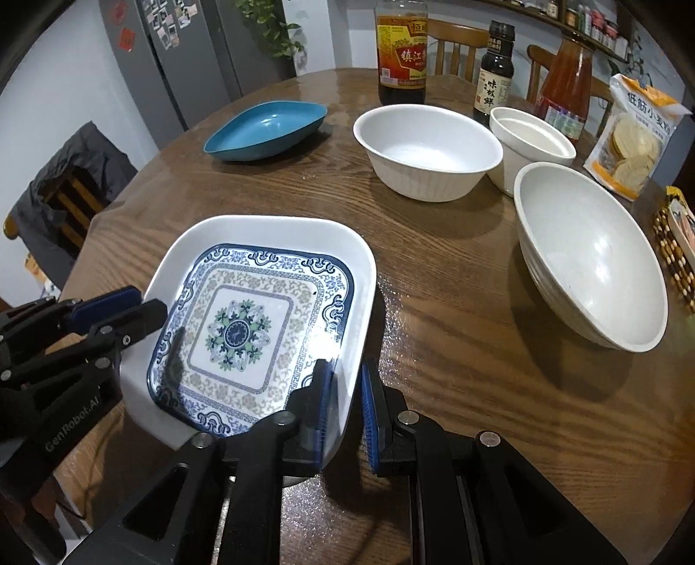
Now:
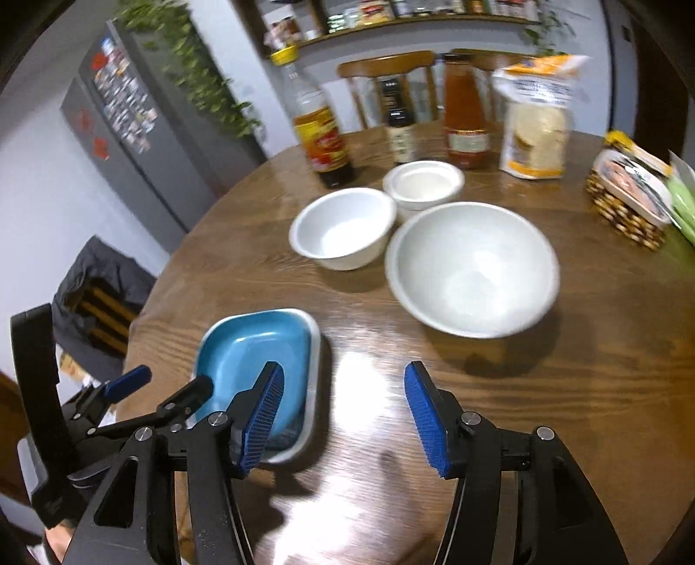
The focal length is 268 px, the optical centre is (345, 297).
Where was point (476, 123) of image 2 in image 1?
[579, 109]
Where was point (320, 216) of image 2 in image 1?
[393, 123]
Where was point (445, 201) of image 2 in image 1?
[561, 164]
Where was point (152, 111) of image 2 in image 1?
[193, 7]
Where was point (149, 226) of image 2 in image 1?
[152, 129]
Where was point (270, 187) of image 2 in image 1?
[310, 94]
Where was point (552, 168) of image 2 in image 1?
[632, 189]
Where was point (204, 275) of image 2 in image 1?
[199, 167]
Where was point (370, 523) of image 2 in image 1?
out of view
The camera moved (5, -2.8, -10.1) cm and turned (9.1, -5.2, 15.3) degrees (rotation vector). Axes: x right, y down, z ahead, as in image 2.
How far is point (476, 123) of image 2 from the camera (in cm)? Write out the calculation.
Match in image 1: (579, 109)
Lens distortion: too large to triangulate
Depth by eye ≈ 28.2 cm
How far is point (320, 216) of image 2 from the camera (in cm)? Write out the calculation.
Match in image 1: (393, 123)
Lens distortion: too large to triangulate
Depth by eye ≈ 32.4 cm
